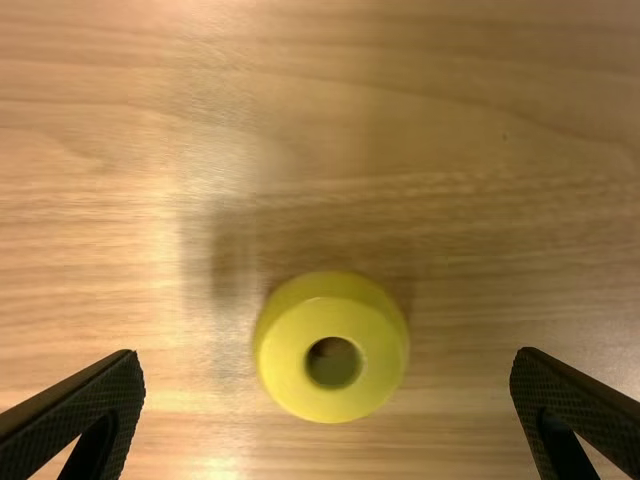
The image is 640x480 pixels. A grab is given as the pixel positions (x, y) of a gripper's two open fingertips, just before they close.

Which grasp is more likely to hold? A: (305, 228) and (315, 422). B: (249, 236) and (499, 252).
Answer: A

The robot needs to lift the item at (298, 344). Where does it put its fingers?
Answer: [[226, 340], [434, 322]]

